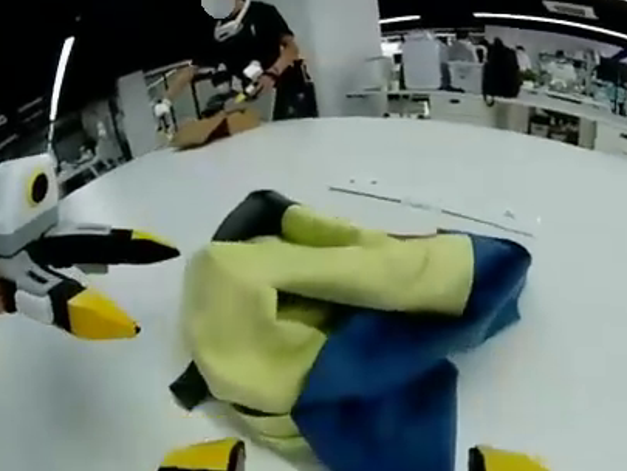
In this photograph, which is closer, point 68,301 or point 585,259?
point 68,301

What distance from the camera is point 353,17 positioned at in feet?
8.754

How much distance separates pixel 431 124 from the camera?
864 millimetres

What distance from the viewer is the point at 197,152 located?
1073 millimetres

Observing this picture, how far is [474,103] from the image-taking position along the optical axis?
6.090 ft

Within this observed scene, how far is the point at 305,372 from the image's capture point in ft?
0.512

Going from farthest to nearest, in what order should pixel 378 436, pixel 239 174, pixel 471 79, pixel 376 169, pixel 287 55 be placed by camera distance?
1. pixel 471 79
2. pixel 287 55
3. pixel 239 174
4. pixel 376 169
5. pixel 378 436

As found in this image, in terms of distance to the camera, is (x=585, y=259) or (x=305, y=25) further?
(x=305, y=25)

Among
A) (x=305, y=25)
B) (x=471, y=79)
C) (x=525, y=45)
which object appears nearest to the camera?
(x=471, y=79)

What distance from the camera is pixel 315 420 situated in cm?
13.1

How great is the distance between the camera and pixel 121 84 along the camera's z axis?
15.207 feet

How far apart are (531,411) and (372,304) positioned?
0.379 feet

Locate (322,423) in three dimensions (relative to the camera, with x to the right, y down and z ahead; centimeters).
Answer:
(0.3, 8.4, 13.0)

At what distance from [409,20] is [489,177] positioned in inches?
233.04

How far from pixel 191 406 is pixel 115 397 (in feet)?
0.247

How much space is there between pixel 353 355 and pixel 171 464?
109 millimetres

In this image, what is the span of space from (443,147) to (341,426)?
2.021ft

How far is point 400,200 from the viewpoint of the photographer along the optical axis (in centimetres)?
41.0

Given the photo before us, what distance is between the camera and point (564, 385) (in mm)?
142

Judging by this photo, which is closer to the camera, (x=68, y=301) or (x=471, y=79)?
(x=68, y=301)

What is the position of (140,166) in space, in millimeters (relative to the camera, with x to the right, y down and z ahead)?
(-717, -310, 1209)

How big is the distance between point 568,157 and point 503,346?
0.610 metres

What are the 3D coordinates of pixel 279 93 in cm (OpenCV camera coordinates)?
(-17.5, -68.9, 147.9)
